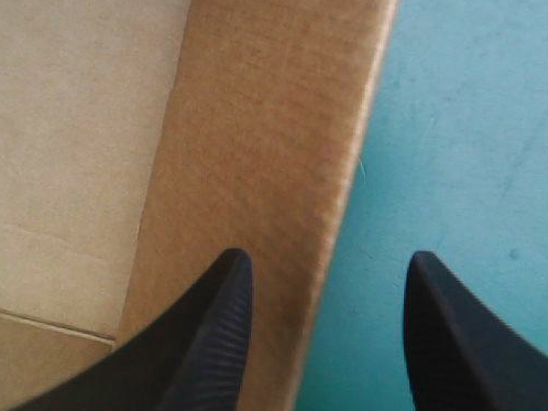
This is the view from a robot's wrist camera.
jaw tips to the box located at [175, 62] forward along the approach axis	12 cm
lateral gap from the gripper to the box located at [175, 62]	Left by 6 cm
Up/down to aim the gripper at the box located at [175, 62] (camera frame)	Up
